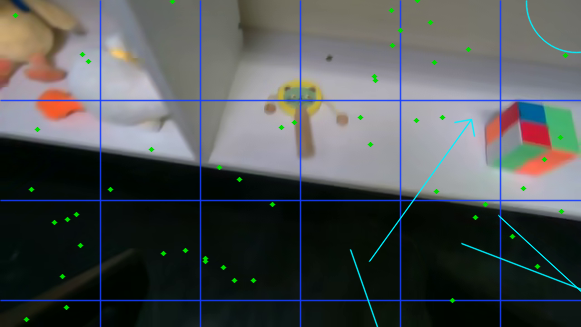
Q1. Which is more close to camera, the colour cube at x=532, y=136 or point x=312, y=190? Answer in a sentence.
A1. That would be the colour cube at x=532, y=136.

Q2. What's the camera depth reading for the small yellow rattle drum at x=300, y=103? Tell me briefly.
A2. 34.3 centimeters.

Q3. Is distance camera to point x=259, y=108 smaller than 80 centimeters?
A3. yep

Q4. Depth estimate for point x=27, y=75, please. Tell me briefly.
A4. Approximately 33.5 centimeters.

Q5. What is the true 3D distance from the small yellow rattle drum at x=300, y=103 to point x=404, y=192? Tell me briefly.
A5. Around 15.0 centimeters, point to point.

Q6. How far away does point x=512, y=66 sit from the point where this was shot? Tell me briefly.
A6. Roughly 38.4 centimeters from the viewpoint.

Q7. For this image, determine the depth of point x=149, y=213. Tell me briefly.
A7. 37.5 centimeters.

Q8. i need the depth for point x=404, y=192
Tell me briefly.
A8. About 30.6 centimeters.

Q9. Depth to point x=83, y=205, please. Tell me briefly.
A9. Maybe 37.8 centimeters.

